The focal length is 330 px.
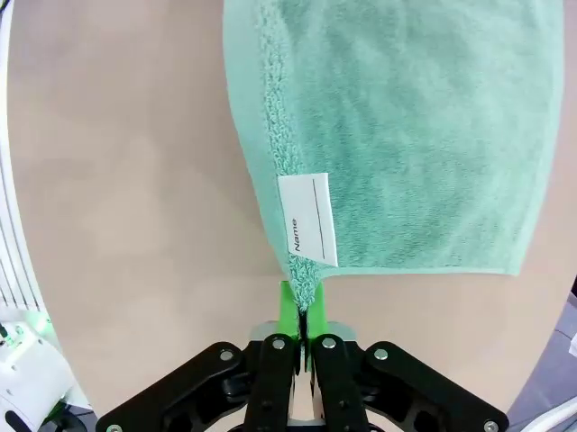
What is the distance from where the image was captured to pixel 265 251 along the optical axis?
0.246 m

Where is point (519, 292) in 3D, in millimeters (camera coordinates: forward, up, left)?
(279, -72, -242)

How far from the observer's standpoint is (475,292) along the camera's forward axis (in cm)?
27.3

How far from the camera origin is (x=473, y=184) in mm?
234

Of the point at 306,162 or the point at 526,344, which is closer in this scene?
the point at 306,162

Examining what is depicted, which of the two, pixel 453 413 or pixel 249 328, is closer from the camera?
pixel 453 413

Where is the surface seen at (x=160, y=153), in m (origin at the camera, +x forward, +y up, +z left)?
(0.216, 0.050, 0.092)

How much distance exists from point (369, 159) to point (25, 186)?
0.285 m

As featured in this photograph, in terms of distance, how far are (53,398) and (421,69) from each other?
0.675 meters

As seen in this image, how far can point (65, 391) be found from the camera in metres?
0.435

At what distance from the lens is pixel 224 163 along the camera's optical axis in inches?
8.71

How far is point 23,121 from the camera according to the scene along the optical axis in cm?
19.6

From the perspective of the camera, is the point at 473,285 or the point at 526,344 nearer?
the point at 473,285

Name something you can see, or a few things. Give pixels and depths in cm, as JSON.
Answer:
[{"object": "towel", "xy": [406, 135], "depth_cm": 21.9}, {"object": "white name tag", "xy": [308, 220], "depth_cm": 12.3}]

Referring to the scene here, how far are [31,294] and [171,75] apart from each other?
18.09 inches

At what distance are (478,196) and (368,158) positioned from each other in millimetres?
104

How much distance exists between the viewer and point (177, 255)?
0.244 m

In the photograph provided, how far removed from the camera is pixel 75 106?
0.198m
